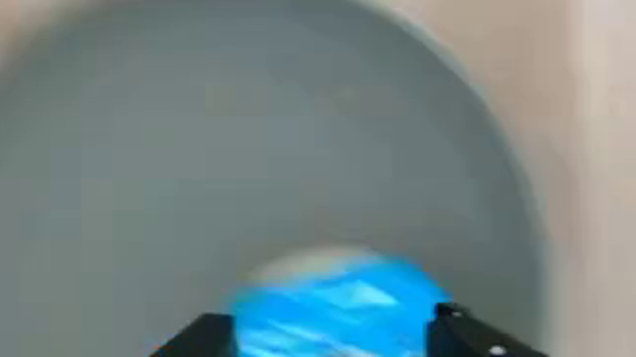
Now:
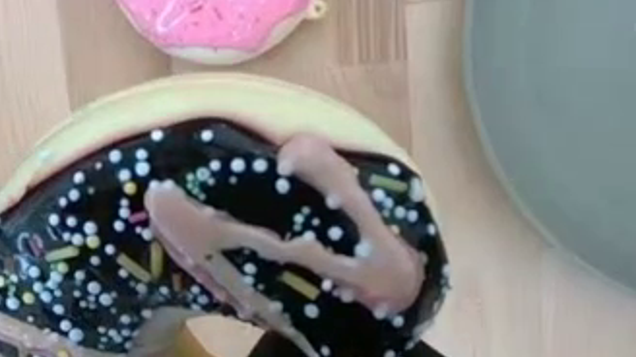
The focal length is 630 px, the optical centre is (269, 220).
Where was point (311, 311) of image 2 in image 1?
moved
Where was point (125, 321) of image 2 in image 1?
moved
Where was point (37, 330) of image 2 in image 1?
out of view
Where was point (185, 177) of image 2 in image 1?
moved
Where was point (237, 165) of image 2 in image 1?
moved
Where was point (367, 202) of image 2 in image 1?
moved
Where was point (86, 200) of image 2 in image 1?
moved
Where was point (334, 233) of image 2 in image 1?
moved
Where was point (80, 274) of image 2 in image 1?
moved
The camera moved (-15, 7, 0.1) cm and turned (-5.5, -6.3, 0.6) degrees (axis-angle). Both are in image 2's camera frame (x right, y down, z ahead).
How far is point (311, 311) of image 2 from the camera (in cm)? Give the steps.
Same point in image 1: it moved, so can't triangulate
Depth by eye ≈ 7.9 cm
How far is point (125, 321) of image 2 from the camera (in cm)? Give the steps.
Same point in image 1: it moved, so can't triangulate
Depth by eye ≈ 8.6 cm
